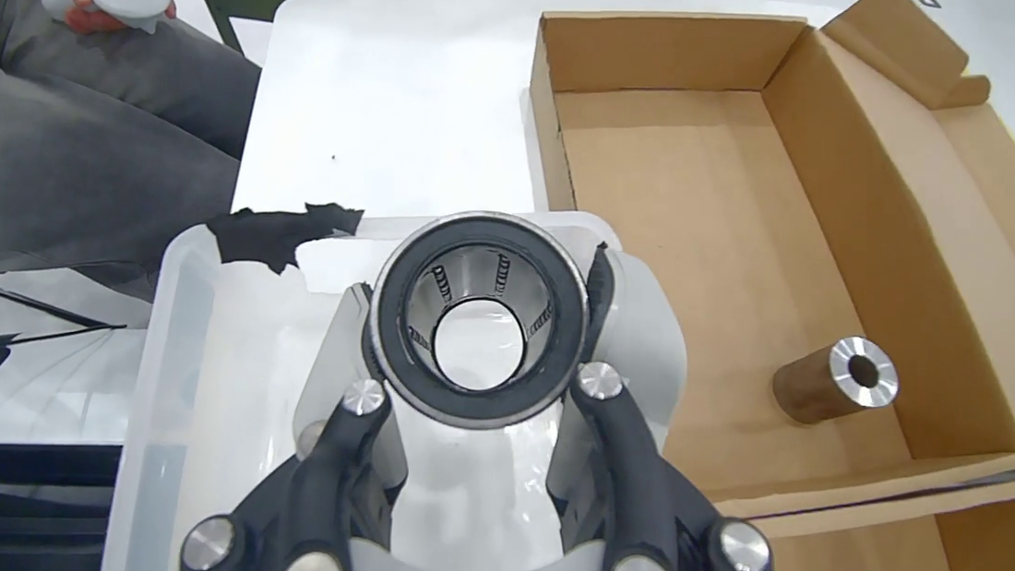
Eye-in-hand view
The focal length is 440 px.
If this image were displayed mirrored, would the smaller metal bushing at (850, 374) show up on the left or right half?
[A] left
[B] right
[A] left
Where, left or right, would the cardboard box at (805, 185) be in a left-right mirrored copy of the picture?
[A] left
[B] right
[A] left
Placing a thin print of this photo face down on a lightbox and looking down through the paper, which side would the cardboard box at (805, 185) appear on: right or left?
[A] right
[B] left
[B] left
